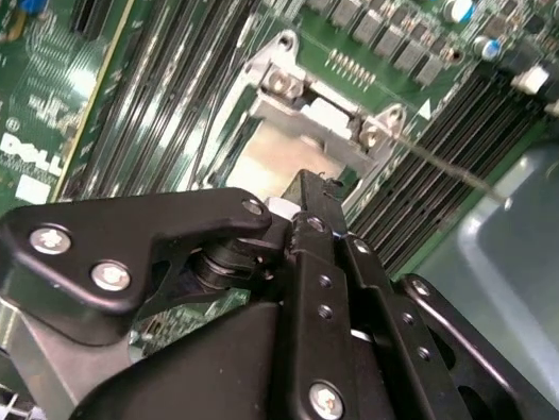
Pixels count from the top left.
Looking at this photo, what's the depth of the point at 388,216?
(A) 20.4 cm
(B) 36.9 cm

A

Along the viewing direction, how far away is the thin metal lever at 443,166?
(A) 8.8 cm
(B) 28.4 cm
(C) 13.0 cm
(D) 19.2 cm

D

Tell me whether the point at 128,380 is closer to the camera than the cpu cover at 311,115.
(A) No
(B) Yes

B

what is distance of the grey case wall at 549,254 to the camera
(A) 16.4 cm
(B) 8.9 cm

A

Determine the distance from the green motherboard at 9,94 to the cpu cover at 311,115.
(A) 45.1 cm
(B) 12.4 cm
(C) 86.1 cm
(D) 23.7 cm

B

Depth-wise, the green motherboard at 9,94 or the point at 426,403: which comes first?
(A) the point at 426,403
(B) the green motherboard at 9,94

A

